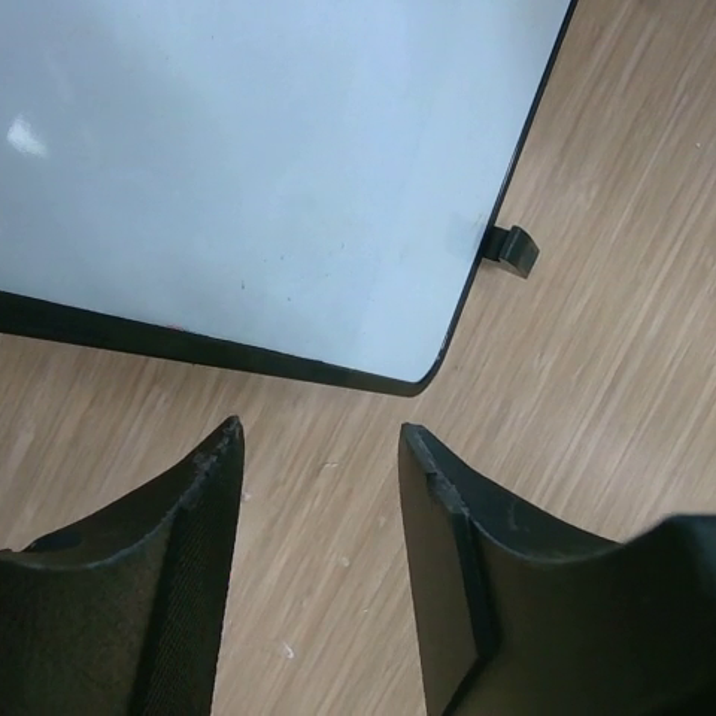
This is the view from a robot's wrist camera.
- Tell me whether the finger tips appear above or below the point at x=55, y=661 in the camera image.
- above
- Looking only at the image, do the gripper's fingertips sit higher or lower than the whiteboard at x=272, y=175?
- lower
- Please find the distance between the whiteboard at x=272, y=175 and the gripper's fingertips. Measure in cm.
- 6.5 centimeters
